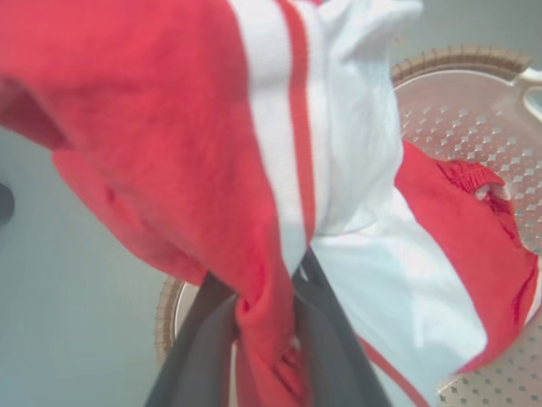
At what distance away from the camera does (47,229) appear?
0.442 metres

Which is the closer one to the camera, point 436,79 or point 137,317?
point 436,79

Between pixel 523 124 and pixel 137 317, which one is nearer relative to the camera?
pixel 523 124

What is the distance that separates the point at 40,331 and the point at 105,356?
0.104 meters

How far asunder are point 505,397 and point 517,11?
0.403 meters

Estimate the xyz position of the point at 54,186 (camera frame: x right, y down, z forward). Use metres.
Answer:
(-0.300, -0.024, 0.454)

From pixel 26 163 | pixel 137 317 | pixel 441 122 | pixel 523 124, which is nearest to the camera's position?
pixel 523 124

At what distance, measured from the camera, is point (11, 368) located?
0.416 metres

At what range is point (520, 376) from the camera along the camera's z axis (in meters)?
0.204

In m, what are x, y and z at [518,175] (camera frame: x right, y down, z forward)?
(0.164, -0.019, 0.215)

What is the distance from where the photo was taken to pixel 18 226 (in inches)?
17.86

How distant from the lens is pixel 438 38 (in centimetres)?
38.1

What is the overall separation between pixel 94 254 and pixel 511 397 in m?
0.443

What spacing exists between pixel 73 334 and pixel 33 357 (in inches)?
2.73

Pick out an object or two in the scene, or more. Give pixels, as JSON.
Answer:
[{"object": "clothing", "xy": [163, 133]}]

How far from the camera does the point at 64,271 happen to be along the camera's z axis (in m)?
0.425

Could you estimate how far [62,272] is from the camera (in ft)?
1.397

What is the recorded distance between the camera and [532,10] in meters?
0.365
